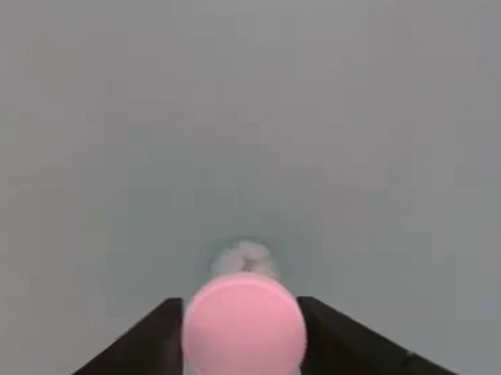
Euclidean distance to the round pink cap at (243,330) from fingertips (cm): 2
